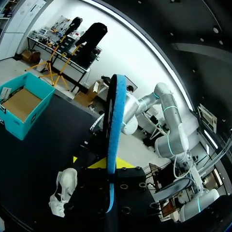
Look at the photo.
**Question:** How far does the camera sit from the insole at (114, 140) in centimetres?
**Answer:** About 7 centimetres

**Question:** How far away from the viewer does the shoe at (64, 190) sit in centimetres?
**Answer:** About 32 centimetres

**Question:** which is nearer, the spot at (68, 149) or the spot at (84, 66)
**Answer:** The spot at (68, 149)

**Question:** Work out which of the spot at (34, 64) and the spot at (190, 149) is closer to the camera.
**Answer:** The spot at (34, 64)

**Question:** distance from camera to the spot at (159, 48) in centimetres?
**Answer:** About 225 centimetres

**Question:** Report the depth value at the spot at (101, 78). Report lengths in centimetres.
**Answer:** About 279 centimetres

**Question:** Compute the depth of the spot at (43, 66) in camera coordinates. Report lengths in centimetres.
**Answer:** About 206 centimetres

